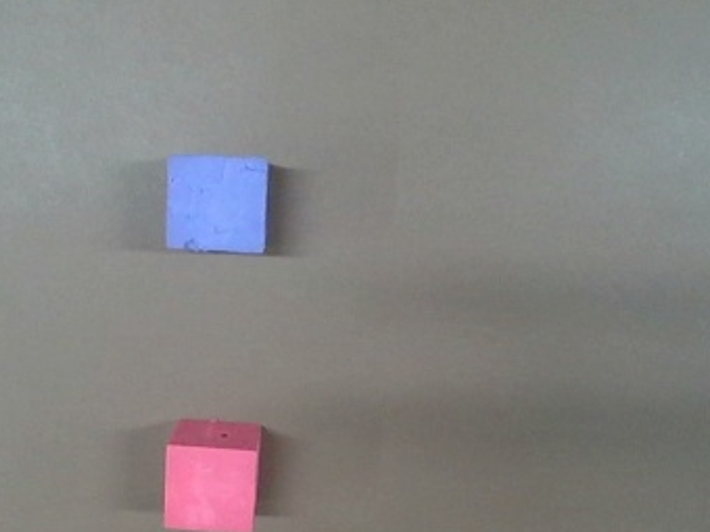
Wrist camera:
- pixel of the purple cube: [218, 205]
